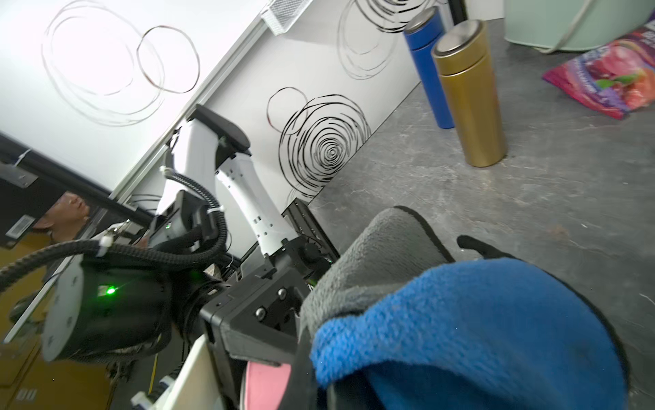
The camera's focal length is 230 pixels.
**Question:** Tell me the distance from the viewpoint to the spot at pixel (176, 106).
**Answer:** 21.1 inches.

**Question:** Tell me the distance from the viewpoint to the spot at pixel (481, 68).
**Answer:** 12.1 inches.

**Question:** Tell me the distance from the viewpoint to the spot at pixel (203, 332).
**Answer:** 6.2 inches.

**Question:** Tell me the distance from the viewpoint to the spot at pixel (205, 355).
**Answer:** 6.0 inches.

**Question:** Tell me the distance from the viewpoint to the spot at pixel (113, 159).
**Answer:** 21.1 inches.

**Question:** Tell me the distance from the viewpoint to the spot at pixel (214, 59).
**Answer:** 20.7 inches.

